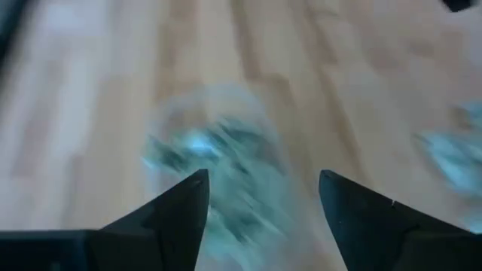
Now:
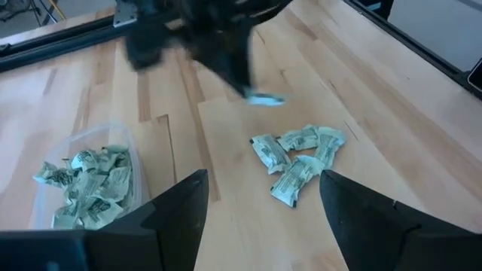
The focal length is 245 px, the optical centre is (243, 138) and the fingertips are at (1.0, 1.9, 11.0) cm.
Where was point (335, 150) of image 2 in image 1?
out of view
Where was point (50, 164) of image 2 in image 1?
[157, 141]
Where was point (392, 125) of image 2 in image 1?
out of view
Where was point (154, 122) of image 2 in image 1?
[268, 83]
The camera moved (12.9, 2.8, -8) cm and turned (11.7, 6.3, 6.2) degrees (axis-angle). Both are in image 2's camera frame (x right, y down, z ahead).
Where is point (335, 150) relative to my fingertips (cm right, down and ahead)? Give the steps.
In image 1: out of view, so can't triangulate
Depth ≈ 25.9 cm
Right of the camera = (x - centre x) * depth / focal length = (335 - 243) * 25.9 / 245 = 9.7 cm
Down from the camera = (y - centre y) * depth / focal length = (150 - 138) * 25.9 / 245 = 1.3 cm
Offset = (right, down, depth) - fingertips = (9.7, 1.3, 25.9) - (1.0, 1.9, 11.0) = (8.7, -0.6, 14.9) cm
Would the fingertips close on that exact spot? no
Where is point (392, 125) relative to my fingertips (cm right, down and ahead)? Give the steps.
In image 1: out of view, so can't triangulate
Depth ≈ 27.6 cm
Right of the camera ≈ 17.0 cm
Down from the camera ≈ -1.5 cm
Offset = (right, down, depth) - fingertips = (17.0, -1.5, 27.6) - (1.0, 1.9, 11.0) = (16.0, -3.4, 16.6) cm
Would the fingertips close on that exact spot? no
